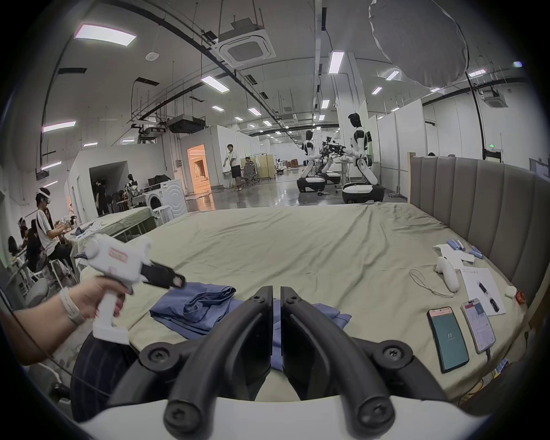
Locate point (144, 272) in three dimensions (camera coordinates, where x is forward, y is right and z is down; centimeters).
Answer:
(24.5, -25.8, 10.3)

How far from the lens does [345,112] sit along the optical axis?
481.5 centimetres

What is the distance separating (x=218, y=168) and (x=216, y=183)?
0.73 m

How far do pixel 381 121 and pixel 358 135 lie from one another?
1.94 m

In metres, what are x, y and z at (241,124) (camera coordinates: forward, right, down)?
(7.767, -1.841, -5.222)

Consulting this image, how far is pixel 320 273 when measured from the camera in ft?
1.47

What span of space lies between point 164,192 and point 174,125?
5135mm

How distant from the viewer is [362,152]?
2118 mm

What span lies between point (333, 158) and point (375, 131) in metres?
1.58

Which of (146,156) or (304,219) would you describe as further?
(146,156)

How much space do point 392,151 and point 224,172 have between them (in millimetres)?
6775

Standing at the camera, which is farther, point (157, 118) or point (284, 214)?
point (157, 118)

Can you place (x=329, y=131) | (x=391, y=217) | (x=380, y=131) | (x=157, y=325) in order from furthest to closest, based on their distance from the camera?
(x=329, y=131) → (x=380, y=131) → (x=391, y=217) → (x=157, y=325)

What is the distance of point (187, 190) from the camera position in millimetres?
7633

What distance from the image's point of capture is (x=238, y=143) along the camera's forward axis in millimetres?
7872

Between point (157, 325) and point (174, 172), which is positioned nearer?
point (157, 325)

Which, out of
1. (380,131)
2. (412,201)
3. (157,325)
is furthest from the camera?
(380,131)

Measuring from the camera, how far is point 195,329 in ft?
0.90

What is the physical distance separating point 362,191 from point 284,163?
608.4 centimetres

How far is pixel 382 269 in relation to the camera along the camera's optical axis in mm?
401

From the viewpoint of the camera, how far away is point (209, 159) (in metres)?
7.17

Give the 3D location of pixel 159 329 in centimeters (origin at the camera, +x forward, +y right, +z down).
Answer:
(26.9, -28.0, 26.3)

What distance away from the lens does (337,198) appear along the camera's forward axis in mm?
3189
